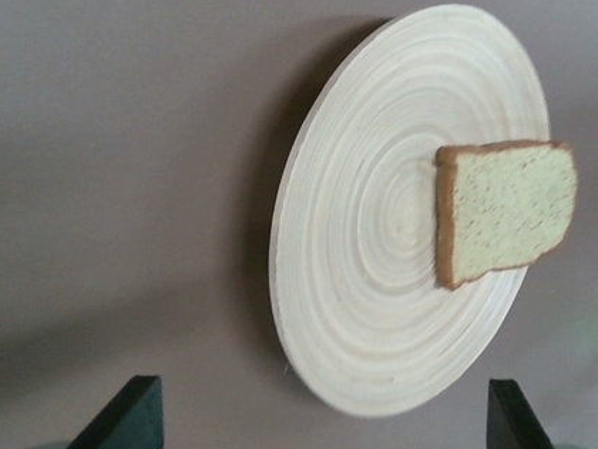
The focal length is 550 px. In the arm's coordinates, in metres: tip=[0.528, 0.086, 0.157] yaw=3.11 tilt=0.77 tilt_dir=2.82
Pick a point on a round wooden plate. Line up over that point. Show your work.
Round wooden plate: pixel (378, 338)
Where the gripper would land: (119, 238)
Error right in the picture ≈ 0.163 m
Error up in the picture ≈ -0.122 m
Picture right, in the arm's axes = (cos(yaw), sin(yaw)) = (cos(3.11), sin(3.11)) = (-1.000, 0.032)
Picture up, in the arm's axes = (-sin(yaw), cos(yaw)) = (-0.032, -1.000)
Move = error right × picture right + error up × picture up = 0.163 × (-1.000, 0.032) + (-0.122) × (-0.032, -1.000) = (-0.159, 0.127) m
Target = tip + move = (0.528, 0.086) + (-0.159, 0.127) = (0.369, 0.213) m
Distance to move = √((-0.159)² + 0.127²) = 0.203 m
Lined up before moving (within 0.02 m)? 0.203 ≥ 0.02, so no
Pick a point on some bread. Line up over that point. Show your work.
Bread: pixel (504, 194)
Where the gripper would land: (119, 238)
Error right in the picture ≈ 0.289 m
Error up in the picture ≈ -0.037 m, after correcting for the viewing angle (in raw pixels, the point is above the landing spot)
Picture right, in the arm's axes = (cos(yaw), sin(yaw)) = (cos(3.11), sin(3.11)) = (-1.000, 0.032)
Picture up, in the arm's axes = (-sin(yaw), cos(yaw)) = (-0.032, -1.000)
Move = error right × picture right + error up × picture up = 0.289 × (-1.000, 0.032) + (-0.037) × (-0.032, -1.000) = (-0.288, 0.046) m
Target = tip + move = (0.528, 0.086) + (-0.288, 0.046) = (0.240, 0.132) m
Distance to move = √((-0.288)² + 0.046²) = 0.292 m
Lined up before moving (within 0.02 m)? 0.292 ≥ 0.02, so no
